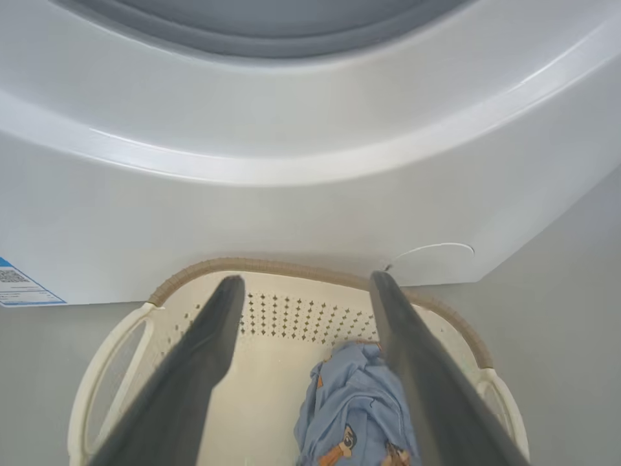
Operator: Could you estimate how far point (583,393) is from the camera?
Robot: about 15.0 in
Operator: distance from camera to point (165,81)?
Robot: about 6.8 in
Operator: Can you tell how far point (342,289) is from the camera?
Robot: about 11.6 in
